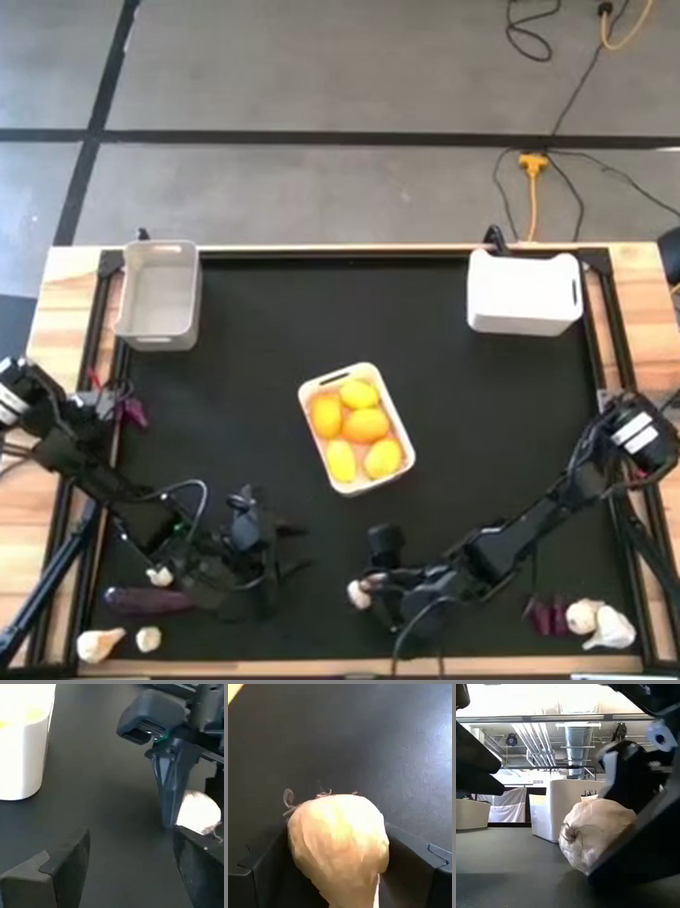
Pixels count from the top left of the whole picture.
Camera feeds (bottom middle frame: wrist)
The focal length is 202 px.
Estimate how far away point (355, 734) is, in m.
0.16
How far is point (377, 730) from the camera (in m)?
0.17
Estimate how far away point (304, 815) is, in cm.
8.7
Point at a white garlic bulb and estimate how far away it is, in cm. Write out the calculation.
Pixel: (338, 842)
Edges: (290, 850), (388, 850)
Apparent size = 388 - 290 = 98 px
True size ≈ 4.1 cm
Distance from the camera = focal length · true size / apparent size = 202 · 4.1 / 98 = 8.5 cm
